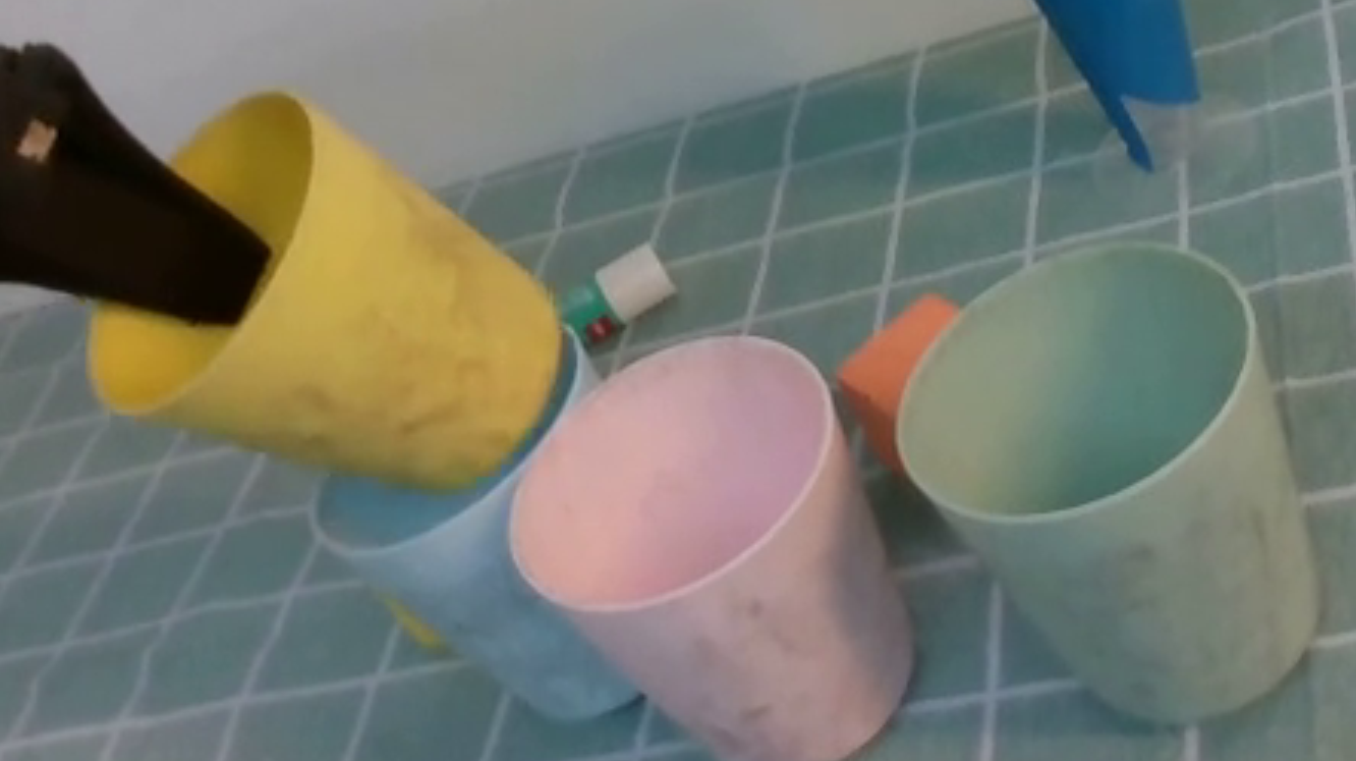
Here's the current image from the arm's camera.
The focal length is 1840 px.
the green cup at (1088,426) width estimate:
0.07 m
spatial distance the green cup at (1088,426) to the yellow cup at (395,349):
0.15 m
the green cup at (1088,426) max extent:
0.10 m
